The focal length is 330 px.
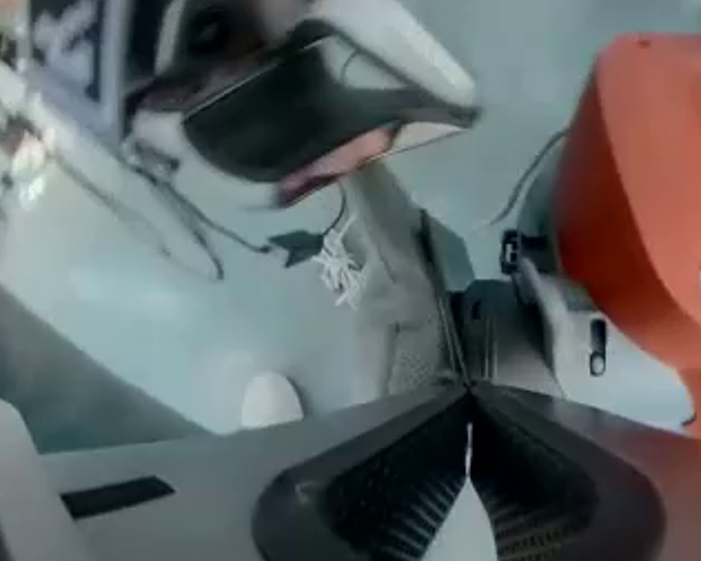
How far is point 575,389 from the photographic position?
0.332 feet

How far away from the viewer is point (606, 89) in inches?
3.39

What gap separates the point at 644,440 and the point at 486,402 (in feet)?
0.15

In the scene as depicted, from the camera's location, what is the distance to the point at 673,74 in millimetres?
76

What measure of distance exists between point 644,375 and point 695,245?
0.177ft

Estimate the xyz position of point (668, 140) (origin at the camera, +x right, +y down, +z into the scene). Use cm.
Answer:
(10.1, -4.3, 6.9)

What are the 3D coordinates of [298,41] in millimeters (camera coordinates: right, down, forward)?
(-29, -100, 129)

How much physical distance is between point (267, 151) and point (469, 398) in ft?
0.37

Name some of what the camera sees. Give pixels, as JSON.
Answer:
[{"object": "grey dust bag", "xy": [411, 273]}]

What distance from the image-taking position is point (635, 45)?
0.294 ft

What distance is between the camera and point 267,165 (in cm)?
12.4

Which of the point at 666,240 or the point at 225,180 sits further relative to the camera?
the point at 225,180

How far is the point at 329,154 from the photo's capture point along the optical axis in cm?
12.9

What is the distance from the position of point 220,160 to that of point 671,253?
147mm

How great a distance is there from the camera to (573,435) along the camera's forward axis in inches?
2.59

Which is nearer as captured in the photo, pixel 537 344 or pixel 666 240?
pixel 666 240

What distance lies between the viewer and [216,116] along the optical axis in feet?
0.39

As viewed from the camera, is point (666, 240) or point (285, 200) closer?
point (666, 240)
